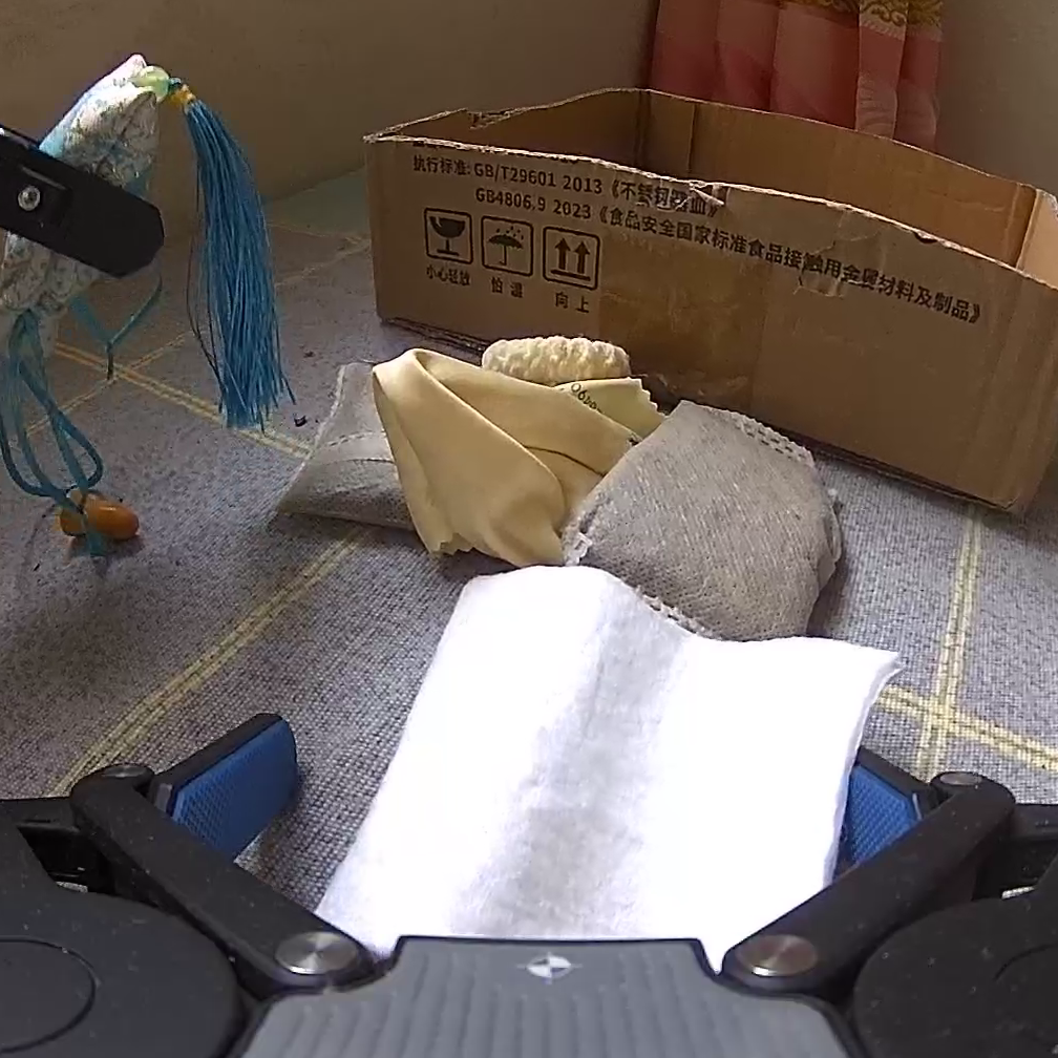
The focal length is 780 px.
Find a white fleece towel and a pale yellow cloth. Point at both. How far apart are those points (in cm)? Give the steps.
White fleece towel: pixel (595, 770), depth ≈ 12.3 cm
Pale yellow cloth: pixel (496, 458), depth ≈ 17.8 cm
Difference across the image ≈ 6.0 cm
Depth difference = 17.8 - 12.3 = 5.5 cm
Straight-line distance = sqrt(difference across the image^2 + depth difference^2) = sqrt(6.0^2 + 5.5^2) = 8.1 cm
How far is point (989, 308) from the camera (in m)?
0.18
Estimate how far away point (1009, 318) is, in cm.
18.3
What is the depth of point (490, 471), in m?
0.18
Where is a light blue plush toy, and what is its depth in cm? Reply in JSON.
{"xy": [105, 135], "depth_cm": 11.2}
